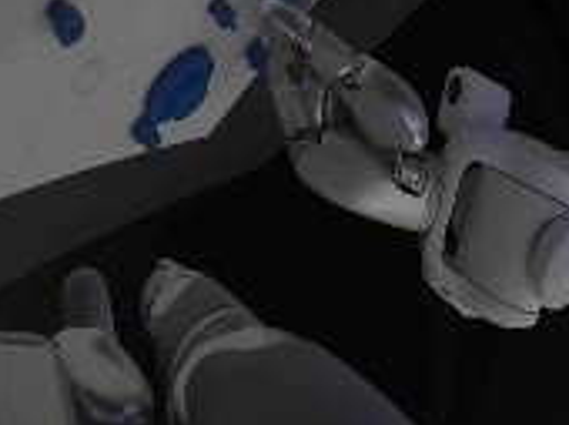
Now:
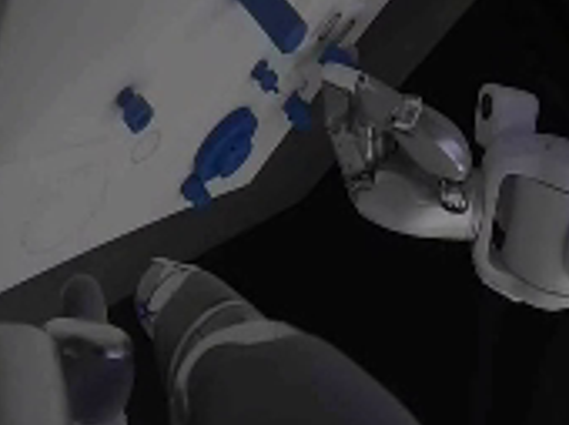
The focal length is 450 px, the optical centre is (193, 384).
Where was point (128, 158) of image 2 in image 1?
[69, 87]
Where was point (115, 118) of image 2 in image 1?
[46, 31]
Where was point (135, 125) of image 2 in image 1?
[66, 39]
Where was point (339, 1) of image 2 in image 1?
out of view
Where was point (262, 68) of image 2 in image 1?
[219, 2]
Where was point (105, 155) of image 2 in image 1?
[41, 79]
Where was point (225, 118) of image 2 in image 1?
[179, 56]
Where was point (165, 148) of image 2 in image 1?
[111, 80]
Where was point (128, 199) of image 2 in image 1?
[71, 134]
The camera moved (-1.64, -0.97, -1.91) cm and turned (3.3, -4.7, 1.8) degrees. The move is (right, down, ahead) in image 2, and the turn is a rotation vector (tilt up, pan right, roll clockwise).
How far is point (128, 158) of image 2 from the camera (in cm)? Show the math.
In image 1: (69, 87)
Lens distortion: too large to triangulate
Estimated depth ≈ 26.8 cm
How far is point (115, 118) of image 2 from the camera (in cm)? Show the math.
In image 1: (46, 31)
Lens distortion: too large to triangulate
Estimated depth ≈ 19.9 cm
